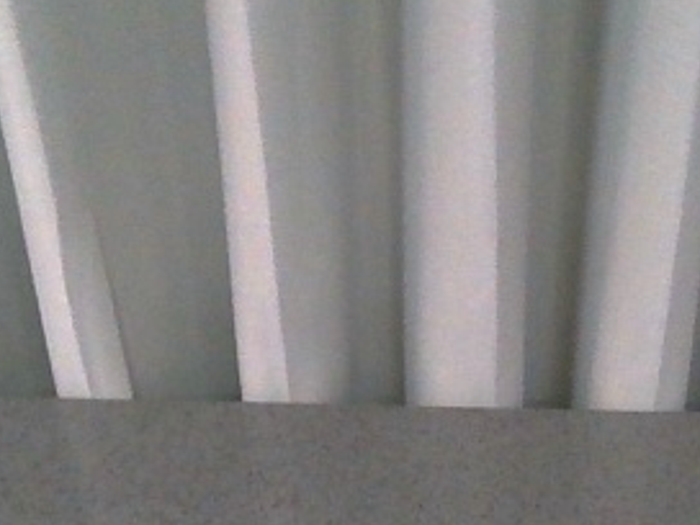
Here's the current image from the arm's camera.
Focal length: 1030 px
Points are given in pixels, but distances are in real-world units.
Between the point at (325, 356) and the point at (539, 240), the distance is 15.7 centimetres.
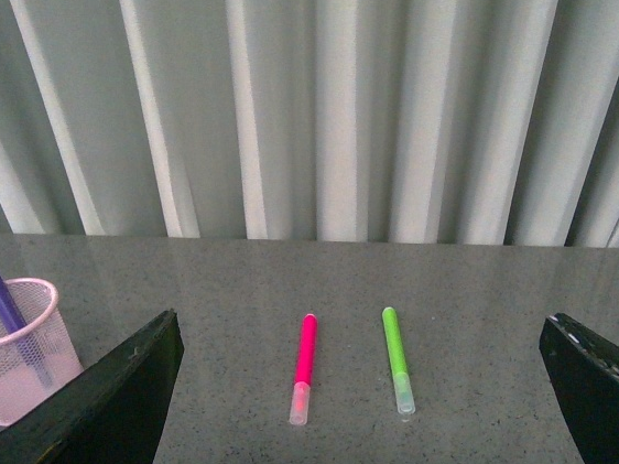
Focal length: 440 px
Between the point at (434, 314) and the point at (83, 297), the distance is 43.2 centimetres.
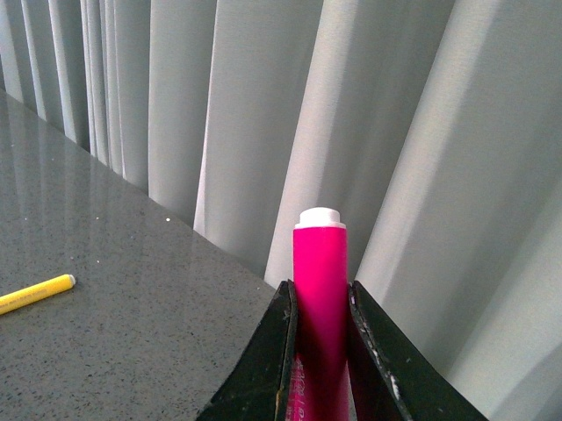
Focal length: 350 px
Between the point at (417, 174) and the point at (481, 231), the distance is 8.6 centimetres.
